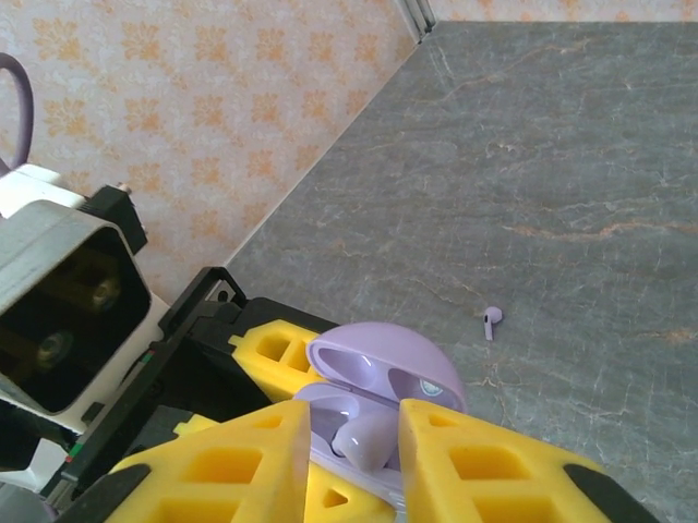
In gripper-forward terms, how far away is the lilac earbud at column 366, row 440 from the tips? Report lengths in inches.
0.4 in.
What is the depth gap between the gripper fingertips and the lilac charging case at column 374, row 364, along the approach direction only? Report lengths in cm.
2.5 cm.
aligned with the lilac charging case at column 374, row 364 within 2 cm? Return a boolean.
True
